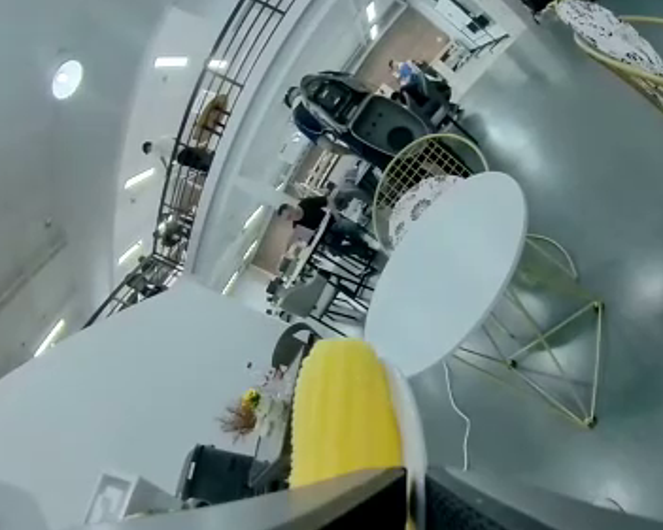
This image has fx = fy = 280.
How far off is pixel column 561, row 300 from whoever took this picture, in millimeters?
That's 842 mm.

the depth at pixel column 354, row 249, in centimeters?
That's 365.5 cm.

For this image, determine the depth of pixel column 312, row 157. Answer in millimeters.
About 5335 mm.

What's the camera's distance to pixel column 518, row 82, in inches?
Depth: 95.5 in.

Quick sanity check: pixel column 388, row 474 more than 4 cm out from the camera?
Yes

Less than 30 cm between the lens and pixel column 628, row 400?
No

